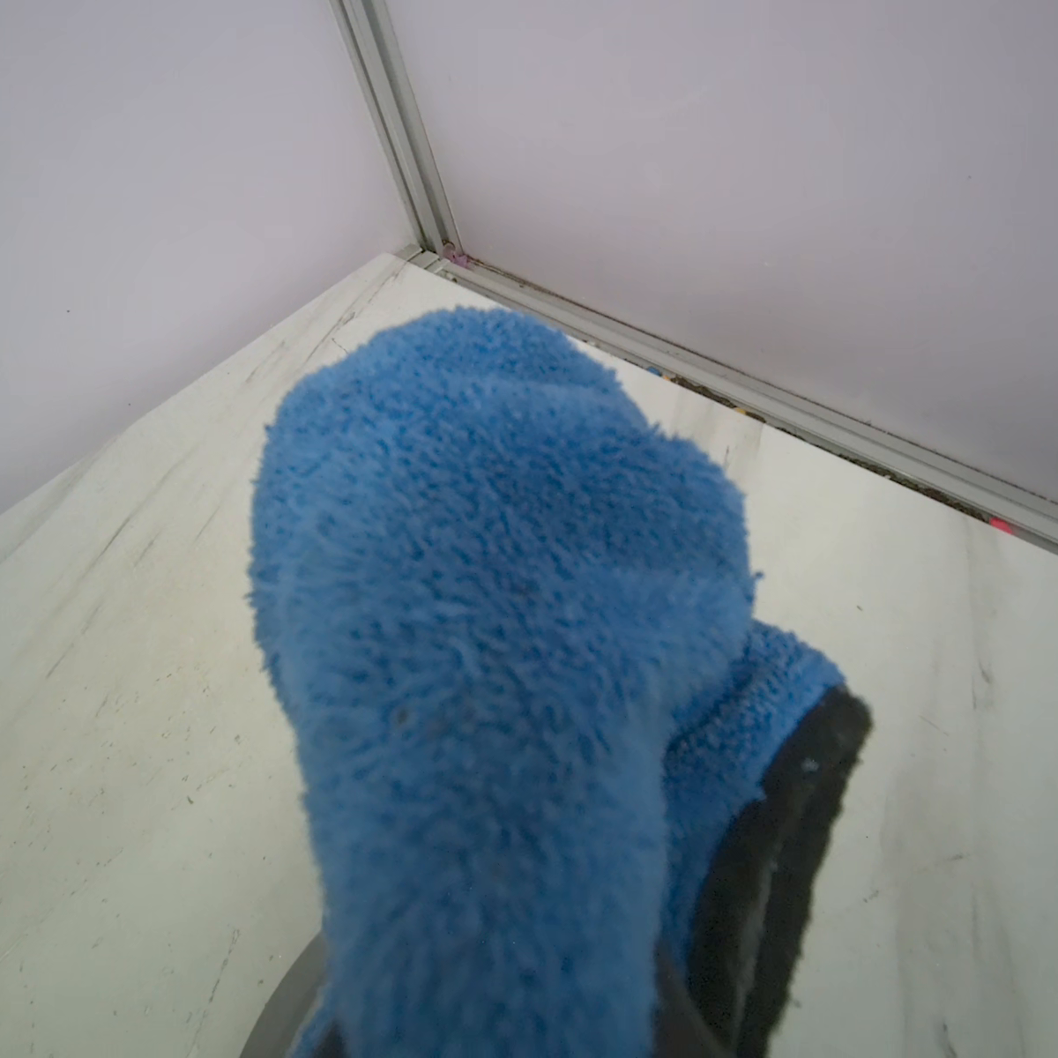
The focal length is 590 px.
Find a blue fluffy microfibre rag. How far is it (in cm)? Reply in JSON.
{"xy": [498, 597], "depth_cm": 6.6}
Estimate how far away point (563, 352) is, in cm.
9.3
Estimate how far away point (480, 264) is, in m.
0.571
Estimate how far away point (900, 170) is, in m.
0.265
